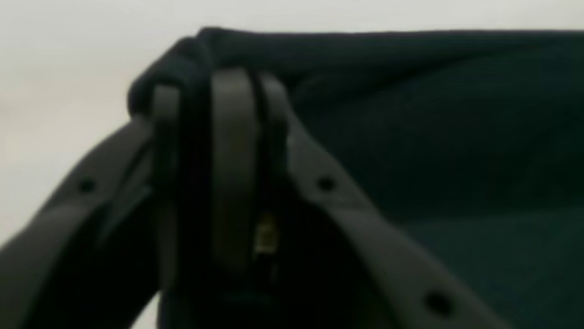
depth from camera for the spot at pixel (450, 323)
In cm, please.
6.5 centimeters
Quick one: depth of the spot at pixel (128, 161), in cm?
9.1 centimeters
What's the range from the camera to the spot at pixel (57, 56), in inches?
24.0 inches
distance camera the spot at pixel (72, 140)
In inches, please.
28.6 inches
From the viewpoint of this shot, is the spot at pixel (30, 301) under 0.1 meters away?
yes
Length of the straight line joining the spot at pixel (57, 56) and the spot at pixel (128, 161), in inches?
23.5 inches
